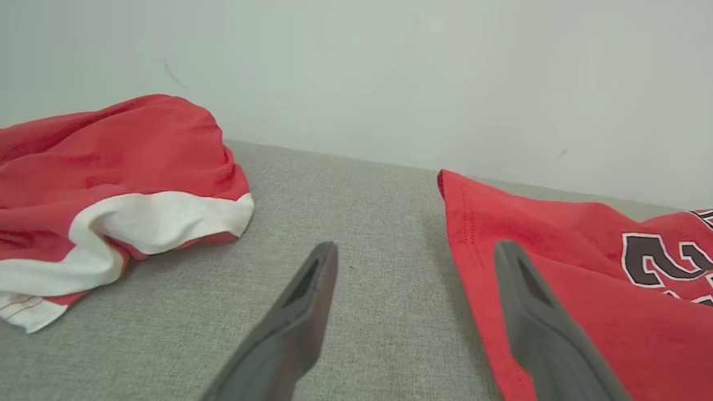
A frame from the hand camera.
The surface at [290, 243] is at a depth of 258 millimetres.
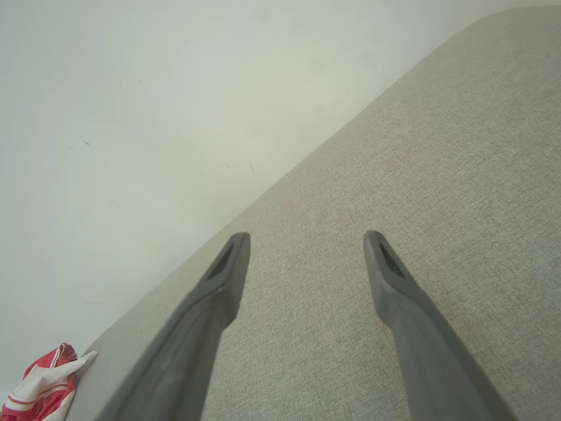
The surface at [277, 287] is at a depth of 254 millimetres.
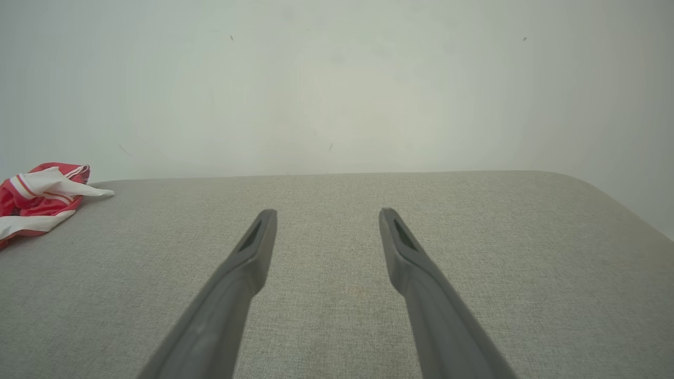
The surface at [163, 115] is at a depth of 594 millimetres.
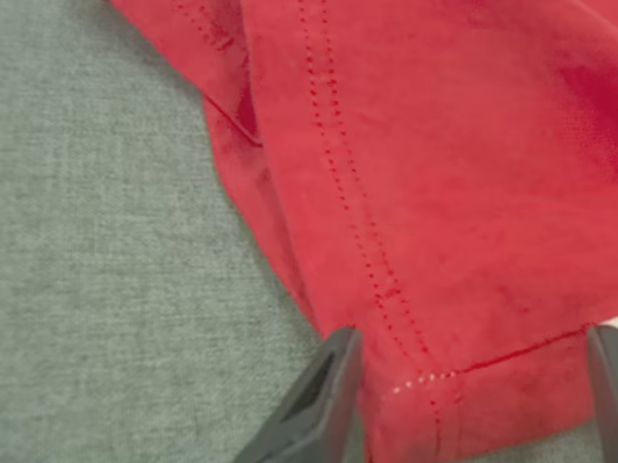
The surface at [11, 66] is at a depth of 152 millimetres.
